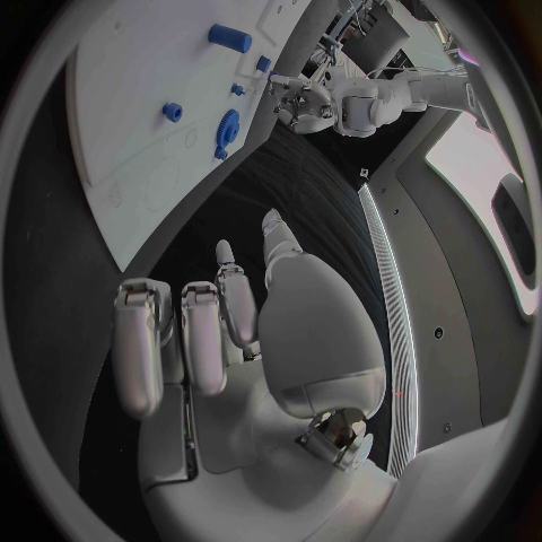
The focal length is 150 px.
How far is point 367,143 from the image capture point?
2239 mm

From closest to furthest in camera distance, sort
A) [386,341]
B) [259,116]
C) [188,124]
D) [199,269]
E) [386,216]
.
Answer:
1. [188,124]
2. [259,116]
3. [199,269]
4. [386,341]
5. [386,216]

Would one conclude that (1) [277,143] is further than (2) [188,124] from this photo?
Yes

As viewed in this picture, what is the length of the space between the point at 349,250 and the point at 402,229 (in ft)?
3.25

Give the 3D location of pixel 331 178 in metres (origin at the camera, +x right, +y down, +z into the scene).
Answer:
(0.960, -1.106, 1.985)

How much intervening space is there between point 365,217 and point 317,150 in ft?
4.40

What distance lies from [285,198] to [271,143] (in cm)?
74.6

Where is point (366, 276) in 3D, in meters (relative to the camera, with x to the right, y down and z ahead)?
(0.927, 0.032, 1.237)

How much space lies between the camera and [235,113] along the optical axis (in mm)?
206

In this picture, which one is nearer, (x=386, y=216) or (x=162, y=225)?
(x=162, y=225)

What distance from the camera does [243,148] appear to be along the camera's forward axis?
1.363 ft

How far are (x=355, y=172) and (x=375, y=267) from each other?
204.2 centimetres

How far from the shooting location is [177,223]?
0.860 feet

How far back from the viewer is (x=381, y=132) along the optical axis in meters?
2.03

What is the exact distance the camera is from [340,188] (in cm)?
206.0

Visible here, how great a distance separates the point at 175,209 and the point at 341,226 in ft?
4.82

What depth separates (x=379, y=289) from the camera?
1341 mm

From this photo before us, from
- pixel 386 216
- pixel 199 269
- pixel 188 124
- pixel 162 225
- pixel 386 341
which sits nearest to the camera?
pixel 188 124

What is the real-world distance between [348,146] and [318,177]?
160.3cm

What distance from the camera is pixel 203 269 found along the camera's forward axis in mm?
520

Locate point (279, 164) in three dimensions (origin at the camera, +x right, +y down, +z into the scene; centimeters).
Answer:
(11.2, -76.6, 122.2)

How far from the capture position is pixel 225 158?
26.0cm

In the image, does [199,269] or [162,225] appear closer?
[162,225]
